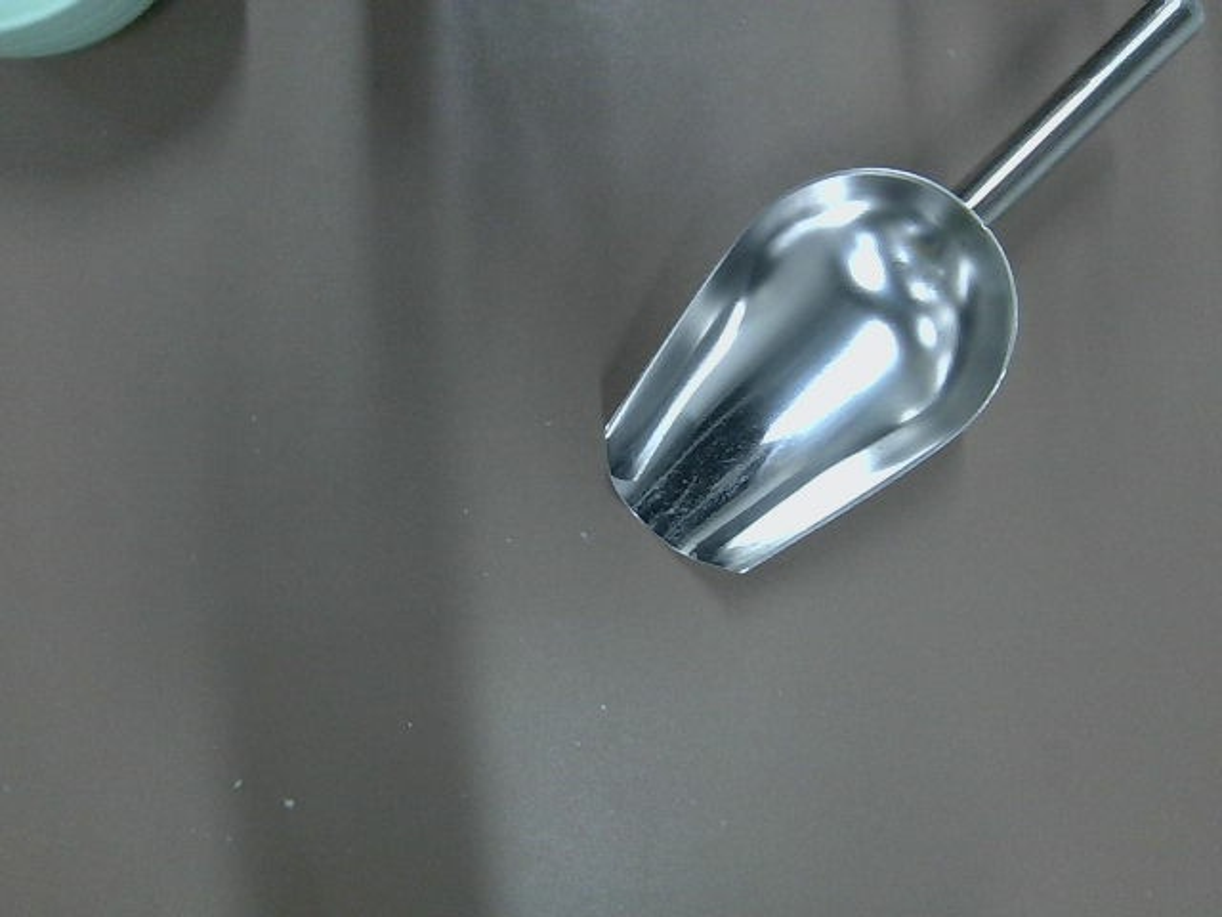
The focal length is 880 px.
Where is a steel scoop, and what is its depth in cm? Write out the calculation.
Position in the image: (812, 365)
Edge pixels: (828, 175), (1013, 347)
Span in pixels = √((1013 − 828)² + (347 − 175)²) = 253 px
True span ≈ 8.1 cm
Depth = focal length × true span / span in pixels = 880 × 8.1 / 253 = 28.2 cm
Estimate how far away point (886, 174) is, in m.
0.280
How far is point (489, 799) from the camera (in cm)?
31.9
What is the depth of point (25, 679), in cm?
31.3
